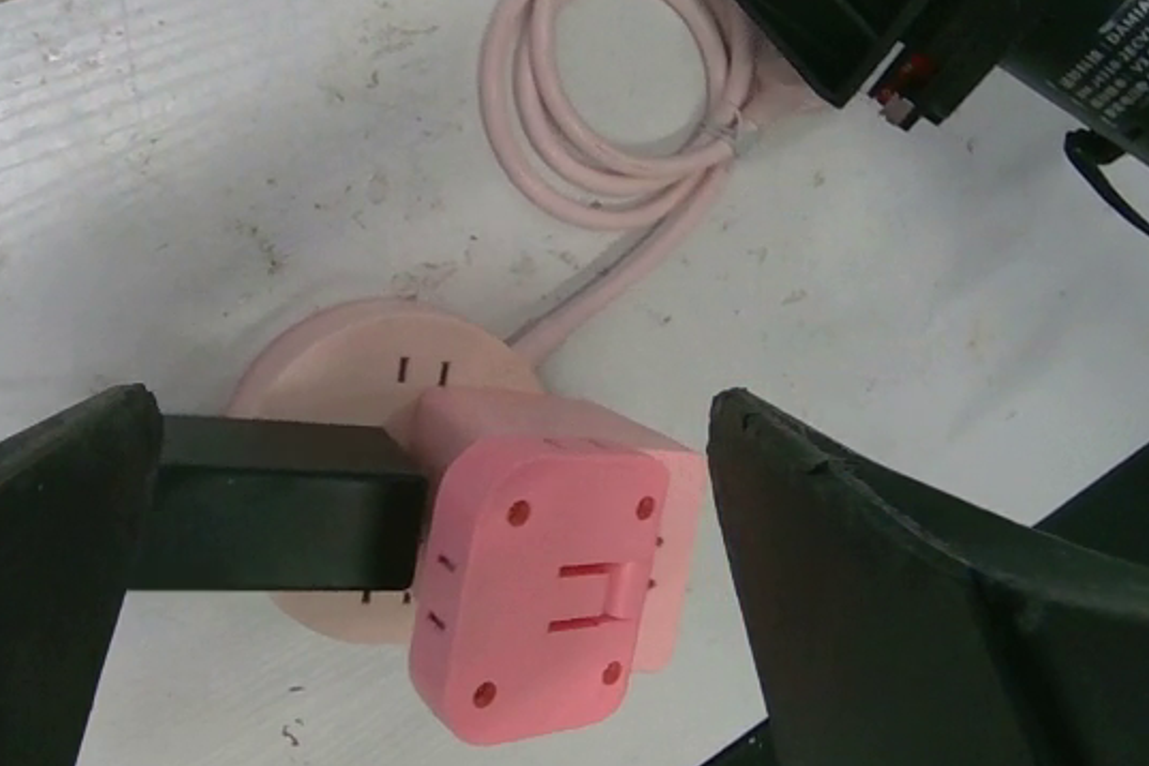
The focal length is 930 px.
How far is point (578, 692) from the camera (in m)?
0.212
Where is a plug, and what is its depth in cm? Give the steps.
Pixel: (538, 550)
Edges: (500, 742), (560, 440)
Apparent size = sqrt((560 - 500)^2 + (742 - 440)^2) = 308 px
Real size: about 6.9 cm
Distance from the camera = focal length * real size / apparent size = 930 * 6.9 / 308 = 20.8 cm
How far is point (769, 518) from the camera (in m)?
0.120
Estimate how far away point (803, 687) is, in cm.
10.8
